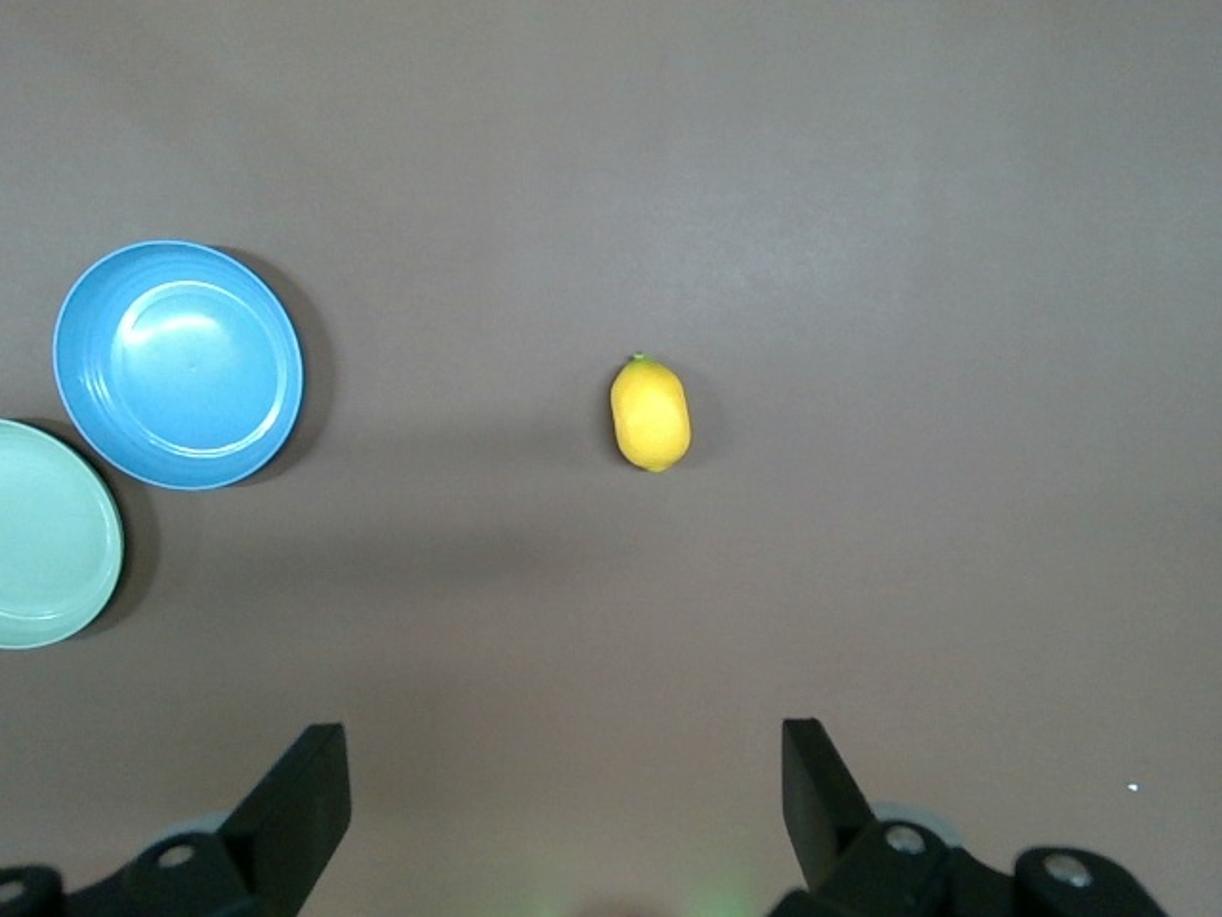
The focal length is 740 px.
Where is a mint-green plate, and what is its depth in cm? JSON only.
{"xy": [62, 533], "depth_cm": 62.5}
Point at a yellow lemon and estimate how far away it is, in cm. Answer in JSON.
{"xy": [646, 392], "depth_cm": 55.9}
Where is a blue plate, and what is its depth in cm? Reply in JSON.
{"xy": [176, 344], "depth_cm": 59.9}
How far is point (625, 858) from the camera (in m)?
0.689
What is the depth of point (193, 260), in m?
0.582
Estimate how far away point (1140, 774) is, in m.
0.669
